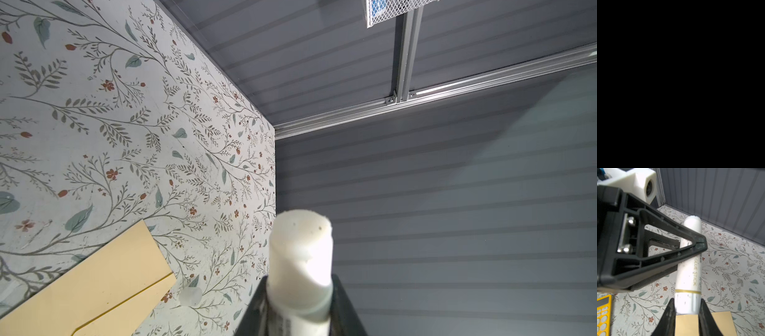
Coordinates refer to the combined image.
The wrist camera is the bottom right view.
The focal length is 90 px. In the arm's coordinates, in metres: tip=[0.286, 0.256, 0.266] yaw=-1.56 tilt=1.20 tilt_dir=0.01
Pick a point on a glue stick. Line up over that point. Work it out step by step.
Glue stick: at (689, 272)
Going straight down, the gripper lands at: (686, 303)
Offset right in the picture ≈ 0.002 m
Offset up in the picture ≈ 0.017 m
Picture right, in the arm's axes = (cos(yaw), sin(yaw)) = (cos(-1.56), sin(-1.56)) = (0.011, -1.000)
Picture up, in the arm's axes = (-sin(yaw), cos(yaw)) = (1.000, 0.011)
Move = offset right × picture right + offset up × picture up = 0.002 × (0.011, -1.000) + 0.017 × (1.000, 0.011) = (0.017, -0.002) m
Target = tip + move = (0.286, 0.256) + (0.017, -0.002) = (0.303, 0.254) m
Distance to move = √(0.017² + (-0.002)²) = 0.017 m
Lined up before the move (within 0.02 m)? 0.017 < 0.02, so yes
